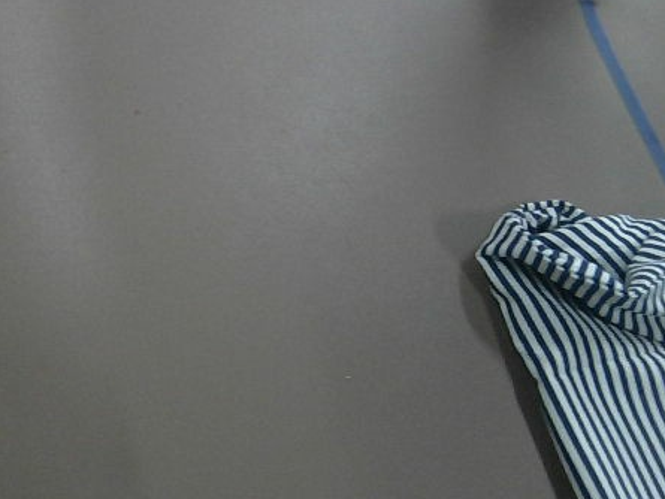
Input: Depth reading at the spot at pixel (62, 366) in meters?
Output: 0.267 m from the camera.
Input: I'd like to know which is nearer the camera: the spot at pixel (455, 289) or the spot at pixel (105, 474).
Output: The spot at pixel (105, 474) is closest.
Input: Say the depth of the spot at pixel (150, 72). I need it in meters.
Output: The spot at pixel (150, 72) sits about 0.337 m away.
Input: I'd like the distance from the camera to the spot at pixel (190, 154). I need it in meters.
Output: Roughly 0.323 m.
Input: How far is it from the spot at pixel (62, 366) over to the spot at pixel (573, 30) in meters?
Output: I'd say 0.344 m.
